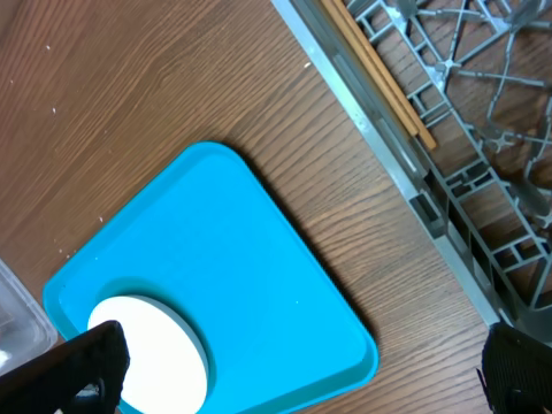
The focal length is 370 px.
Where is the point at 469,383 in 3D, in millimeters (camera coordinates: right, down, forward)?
(190, 173, 350)

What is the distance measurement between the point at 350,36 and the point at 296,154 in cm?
11.5

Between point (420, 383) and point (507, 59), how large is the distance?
31.2 cm

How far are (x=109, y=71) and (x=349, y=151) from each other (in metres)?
0.273

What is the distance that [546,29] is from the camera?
243mm

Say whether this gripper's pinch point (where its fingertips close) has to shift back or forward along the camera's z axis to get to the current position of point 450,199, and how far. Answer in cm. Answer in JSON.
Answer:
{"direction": "forward", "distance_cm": 20.0}

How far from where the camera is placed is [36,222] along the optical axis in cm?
53.5

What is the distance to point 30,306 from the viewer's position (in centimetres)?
59.1

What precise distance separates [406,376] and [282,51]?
13.47 inches

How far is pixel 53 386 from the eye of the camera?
0.072m

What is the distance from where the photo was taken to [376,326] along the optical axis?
372 millimetres

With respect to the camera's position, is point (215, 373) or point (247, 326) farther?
point (215, 373)

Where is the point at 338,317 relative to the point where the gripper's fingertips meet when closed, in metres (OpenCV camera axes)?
(0.059, 0.081, 0.291)

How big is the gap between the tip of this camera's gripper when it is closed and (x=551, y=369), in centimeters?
5.3

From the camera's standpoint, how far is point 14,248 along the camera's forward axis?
22.61 inches

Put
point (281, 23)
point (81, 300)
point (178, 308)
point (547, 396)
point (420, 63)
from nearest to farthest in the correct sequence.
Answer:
point (547, 396)
point (420, 63)
point (281, 23)
point (178, 308)
point (81, 300)

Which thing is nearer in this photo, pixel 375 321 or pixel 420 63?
pixel 420 63

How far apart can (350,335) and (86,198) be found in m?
0.358

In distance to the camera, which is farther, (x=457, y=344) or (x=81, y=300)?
(x=81, y=300)

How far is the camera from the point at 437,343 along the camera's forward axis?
35.1 cm

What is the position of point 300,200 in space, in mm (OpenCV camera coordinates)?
(25, -6, 366)

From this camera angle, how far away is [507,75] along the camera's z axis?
0.260 m

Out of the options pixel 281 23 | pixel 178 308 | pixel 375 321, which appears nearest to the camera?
pixel 281 23

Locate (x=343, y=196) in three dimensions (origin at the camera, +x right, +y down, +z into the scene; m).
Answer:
(0.064, -0.010, 0.347)

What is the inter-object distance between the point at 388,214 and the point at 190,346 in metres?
0.293

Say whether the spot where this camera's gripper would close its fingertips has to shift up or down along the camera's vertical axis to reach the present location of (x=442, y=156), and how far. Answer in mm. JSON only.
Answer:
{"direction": "up", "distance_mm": 75}

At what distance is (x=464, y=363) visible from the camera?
0.347 m
